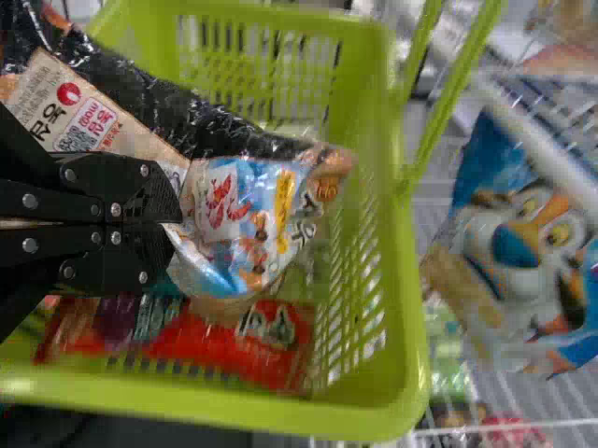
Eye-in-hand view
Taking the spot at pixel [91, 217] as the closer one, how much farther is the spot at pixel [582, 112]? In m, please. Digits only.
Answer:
0.209
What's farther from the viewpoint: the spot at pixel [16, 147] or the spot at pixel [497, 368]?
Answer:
spot at pixel [497, 368]
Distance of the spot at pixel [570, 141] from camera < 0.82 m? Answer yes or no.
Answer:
yes
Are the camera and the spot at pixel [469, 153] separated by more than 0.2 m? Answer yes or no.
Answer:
yes
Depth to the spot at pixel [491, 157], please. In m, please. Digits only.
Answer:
0.389
